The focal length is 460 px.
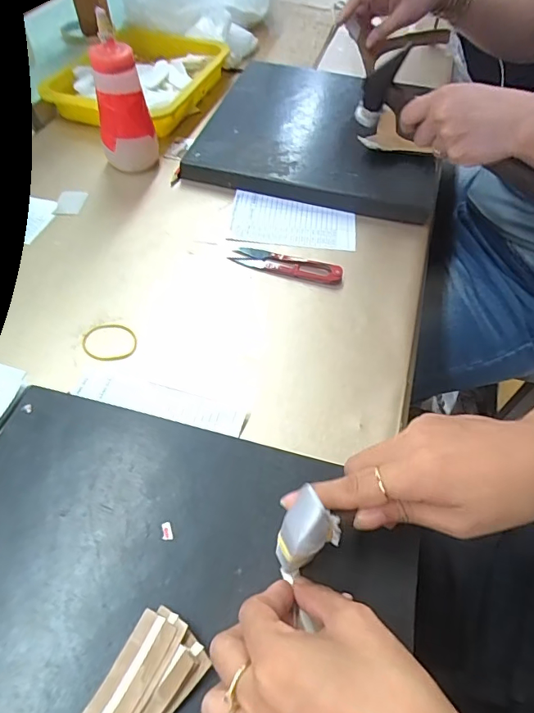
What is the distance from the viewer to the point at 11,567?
0.926ft

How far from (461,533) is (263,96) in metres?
0.618

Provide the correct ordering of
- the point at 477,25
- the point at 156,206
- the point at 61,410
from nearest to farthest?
1. the point at 61,410
2. the point at 156,206
3. the point at 477,25

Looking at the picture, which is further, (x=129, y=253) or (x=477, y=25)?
(x=477, y=25)

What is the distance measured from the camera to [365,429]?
37.2 cm

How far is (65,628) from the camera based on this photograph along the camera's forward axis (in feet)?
0.869

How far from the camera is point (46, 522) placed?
0.980ft

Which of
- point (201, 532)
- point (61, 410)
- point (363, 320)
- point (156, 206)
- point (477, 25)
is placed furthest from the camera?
point (477, 25)

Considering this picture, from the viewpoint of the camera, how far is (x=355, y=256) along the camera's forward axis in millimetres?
496

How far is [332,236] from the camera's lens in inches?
20.18

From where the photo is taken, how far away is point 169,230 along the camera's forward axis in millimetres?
507

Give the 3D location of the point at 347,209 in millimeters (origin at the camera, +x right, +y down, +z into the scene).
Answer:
(93, -170, 529)

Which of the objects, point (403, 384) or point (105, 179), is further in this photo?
point (105, 179)

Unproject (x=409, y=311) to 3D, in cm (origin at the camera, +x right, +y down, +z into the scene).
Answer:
(14.2, -4.4, 45.5)

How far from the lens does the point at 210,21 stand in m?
0.708

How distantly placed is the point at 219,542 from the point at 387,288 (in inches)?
11.83

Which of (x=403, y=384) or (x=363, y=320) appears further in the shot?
(x=363, y=320)

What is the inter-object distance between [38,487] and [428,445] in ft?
0.836

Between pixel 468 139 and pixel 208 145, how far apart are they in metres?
0.295

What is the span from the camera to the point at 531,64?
0.693m

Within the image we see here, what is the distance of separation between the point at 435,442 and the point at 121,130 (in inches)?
18.98

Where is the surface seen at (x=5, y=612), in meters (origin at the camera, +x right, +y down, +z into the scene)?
(-0.153, 0.150, 0.268)

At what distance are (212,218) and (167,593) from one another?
15.17 inches
